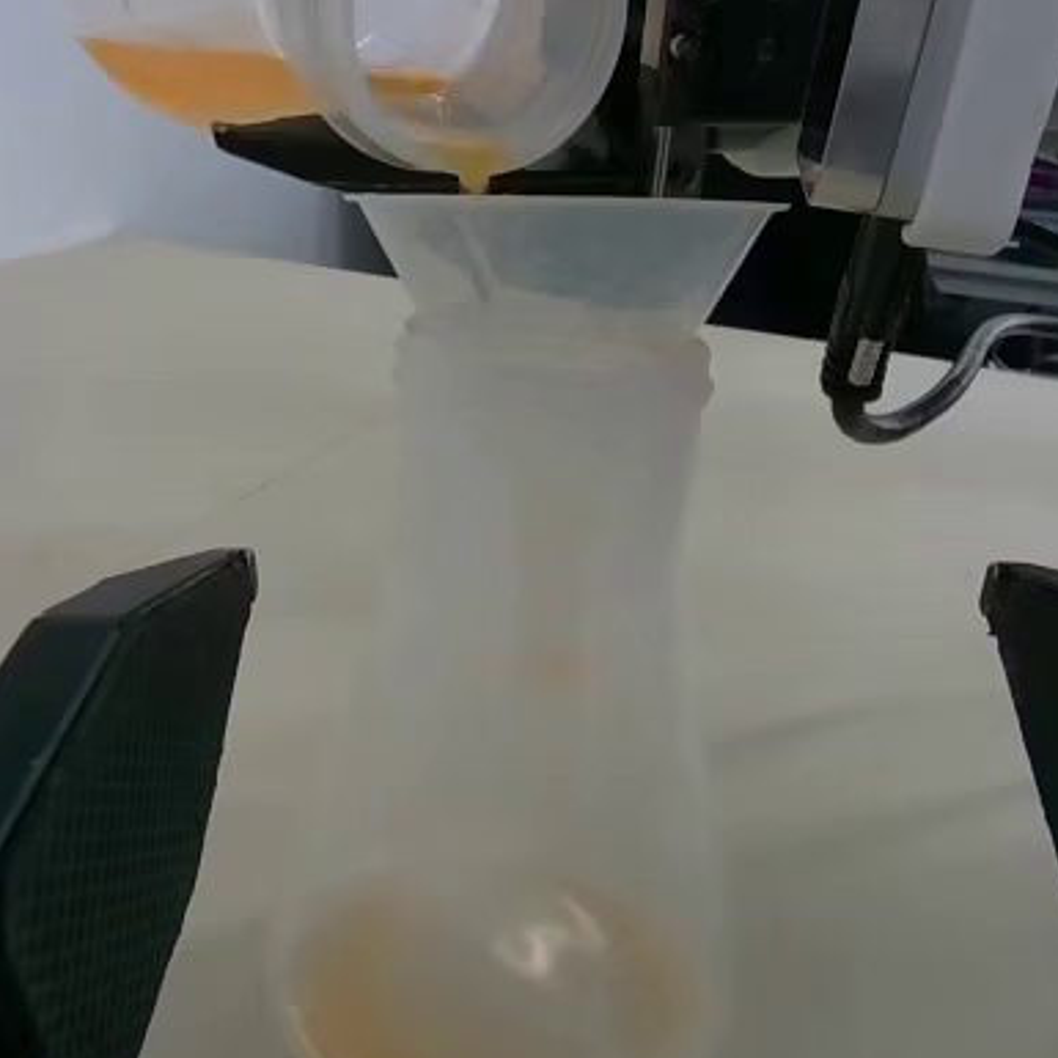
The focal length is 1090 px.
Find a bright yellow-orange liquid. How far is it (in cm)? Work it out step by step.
Position in the image: (386, 1042)
Endpoints: (295, 1024), (696, 1018)
Size in pixels = √((696 - 295)² + (1024 - 1018)²) = 401 px
Actual size ≈ 7.7 cm
Depth = focal length × actual size / size in pixels = 1090 × 7.7 / 401 = 20.9 cm
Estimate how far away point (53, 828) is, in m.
0.062
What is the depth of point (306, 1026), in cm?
20.1
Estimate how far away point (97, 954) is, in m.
0.066
